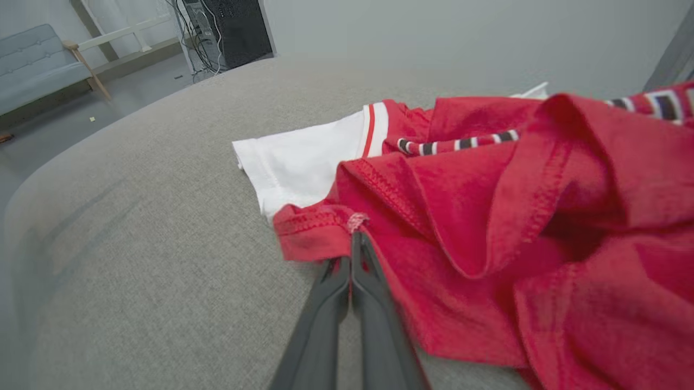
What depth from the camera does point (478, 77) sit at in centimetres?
33.4

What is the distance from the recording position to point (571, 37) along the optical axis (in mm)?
454

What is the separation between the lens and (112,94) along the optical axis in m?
1.987

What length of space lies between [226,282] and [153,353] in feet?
0.160

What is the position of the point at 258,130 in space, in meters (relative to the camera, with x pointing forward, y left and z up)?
(0.272, 0.088, 0.063)

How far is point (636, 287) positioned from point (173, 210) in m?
0.252

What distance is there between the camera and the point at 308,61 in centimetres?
45.9

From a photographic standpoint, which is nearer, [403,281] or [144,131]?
[403,281]

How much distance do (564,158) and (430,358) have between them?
0.090m

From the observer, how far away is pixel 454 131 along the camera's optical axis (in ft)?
0.475

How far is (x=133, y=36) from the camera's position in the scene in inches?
89.23

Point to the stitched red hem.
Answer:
(325, 219)

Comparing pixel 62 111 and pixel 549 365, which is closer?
pixel 549 365

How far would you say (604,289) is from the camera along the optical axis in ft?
0.236

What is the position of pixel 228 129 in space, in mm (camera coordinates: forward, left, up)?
(286, 125, 68)

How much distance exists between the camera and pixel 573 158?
3.43 inches

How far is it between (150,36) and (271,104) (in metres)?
2.888

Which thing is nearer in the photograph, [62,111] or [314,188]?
[314,188]
